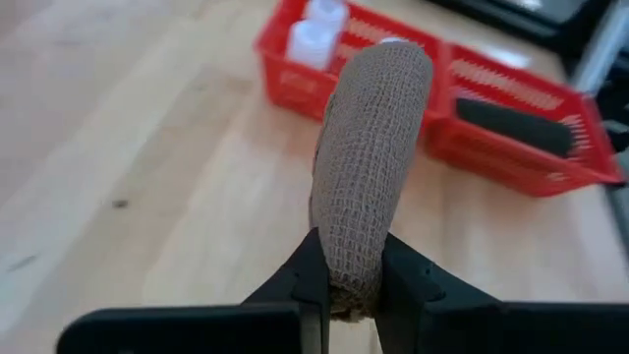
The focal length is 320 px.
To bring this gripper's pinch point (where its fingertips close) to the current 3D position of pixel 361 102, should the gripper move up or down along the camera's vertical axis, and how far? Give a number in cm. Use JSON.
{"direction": "up", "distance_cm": 4.5}

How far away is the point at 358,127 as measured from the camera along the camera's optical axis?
0.325 feet

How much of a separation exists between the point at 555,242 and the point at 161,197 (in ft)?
1.069

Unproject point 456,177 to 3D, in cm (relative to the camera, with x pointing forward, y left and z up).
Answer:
(28.8, -12.7, 0.3)

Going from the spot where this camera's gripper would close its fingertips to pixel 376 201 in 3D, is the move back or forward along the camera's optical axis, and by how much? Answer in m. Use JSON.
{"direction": "back", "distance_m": 0.022}

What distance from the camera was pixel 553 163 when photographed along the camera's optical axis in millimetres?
254

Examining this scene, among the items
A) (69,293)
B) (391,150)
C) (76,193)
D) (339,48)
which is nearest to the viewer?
(391,150)

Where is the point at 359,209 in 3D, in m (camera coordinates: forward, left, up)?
(0.086, -0.011, -0.008)

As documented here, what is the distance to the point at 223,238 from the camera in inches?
8.19

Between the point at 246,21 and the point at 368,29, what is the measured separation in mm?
126

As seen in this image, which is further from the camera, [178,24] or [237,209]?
[178,24]

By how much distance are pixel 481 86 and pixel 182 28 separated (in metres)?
0.299

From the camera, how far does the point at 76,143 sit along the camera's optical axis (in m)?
0.215

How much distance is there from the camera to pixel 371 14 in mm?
292

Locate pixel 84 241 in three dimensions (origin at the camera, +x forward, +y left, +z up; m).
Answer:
(0.186, 0.137, -0.036)

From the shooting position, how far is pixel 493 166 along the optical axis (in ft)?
0.907

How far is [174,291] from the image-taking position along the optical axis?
0.185m

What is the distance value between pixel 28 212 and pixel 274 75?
0.591ft

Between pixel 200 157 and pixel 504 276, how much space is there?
0.251 metres

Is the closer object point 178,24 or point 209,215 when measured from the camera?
point 209,215

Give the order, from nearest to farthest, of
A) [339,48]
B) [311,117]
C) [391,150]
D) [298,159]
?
[391,150] → [298,159] → [311,117] → [339,48]

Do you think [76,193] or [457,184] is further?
[457,184]

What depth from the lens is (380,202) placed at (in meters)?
0.088

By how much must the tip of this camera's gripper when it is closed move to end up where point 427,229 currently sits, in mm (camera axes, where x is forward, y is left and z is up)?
(142, -77, -20)

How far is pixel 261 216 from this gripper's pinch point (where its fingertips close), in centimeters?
12.3

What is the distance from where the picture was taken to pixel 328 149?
0.104 m

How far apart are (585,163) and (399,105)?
0.275 m
